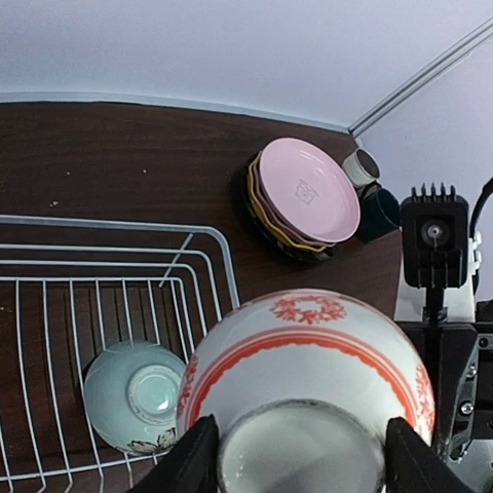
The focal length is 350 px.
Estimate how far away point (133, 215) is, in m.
0.409
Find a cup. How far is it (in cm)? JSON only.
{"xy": [361, 166], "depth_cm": 67.5}
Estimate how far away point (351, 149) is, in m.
0.858
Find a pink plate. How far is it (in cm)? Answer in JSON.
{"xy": [310, 190], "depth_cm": 57.7}
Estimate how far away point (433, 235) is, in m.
0.169
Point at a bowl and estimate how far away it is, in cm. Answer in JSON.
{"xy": [131, 384], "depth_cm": 25.4}
